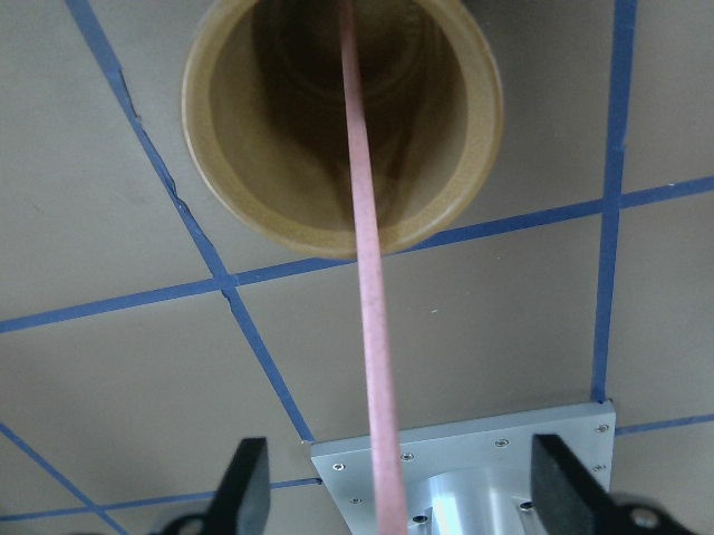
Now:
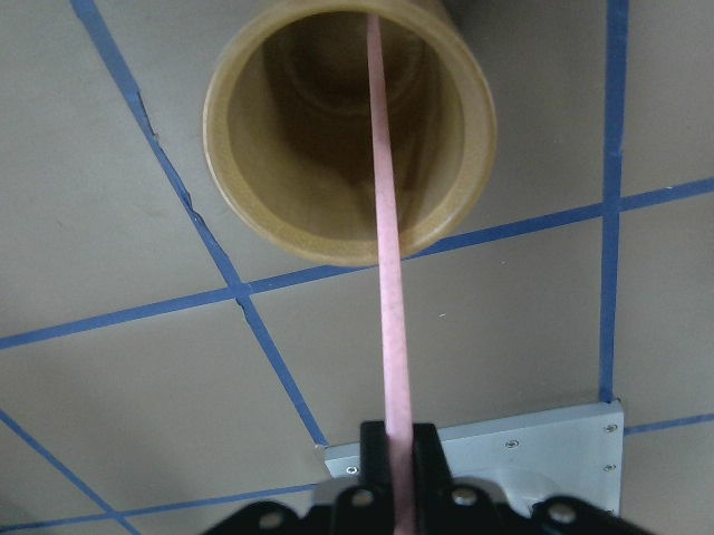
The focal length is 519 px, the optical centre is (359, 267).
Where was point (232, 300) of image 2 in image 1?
[217, 292]
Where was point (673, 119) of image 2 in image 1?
[678, 114]
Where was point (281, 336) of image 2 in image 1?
[268, 329]
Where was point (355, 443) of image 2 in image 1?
[341, 440]
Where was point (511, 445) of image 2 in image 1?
[501, 444]
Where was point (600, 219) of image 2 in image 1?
[600, 215]
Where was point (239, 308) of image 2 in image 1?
[224, 300]
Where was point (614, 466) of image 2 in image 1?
[603, 466]
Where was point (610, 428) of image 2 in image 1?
[602, 428]
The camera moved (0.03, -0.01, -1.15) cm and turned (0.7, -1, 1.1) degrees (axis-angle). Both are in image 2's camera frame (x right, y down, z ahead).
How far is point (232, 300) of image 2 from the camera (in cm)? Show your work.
In image 1: (217, 292)
Lens distortion: small
Without the rotation = (217, 292) rotated by (-0.7, 1, -1.1) degrees = (227, 301)
Shift in x = 227 - 232 = -5 px, too small to triangulate
Depth ~ 35.0 cm
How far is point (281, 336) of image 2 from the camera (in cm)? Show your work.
In image 1: (268, 329)
Lens distortion: small
Without the rotation = (268, 329) rotated by (-0.7, 1, -1.1) degrees = (278, 337)
Shift in x = 278 - 281 = -3 px, too small to triangulate
Depth ~ 37.1 cm
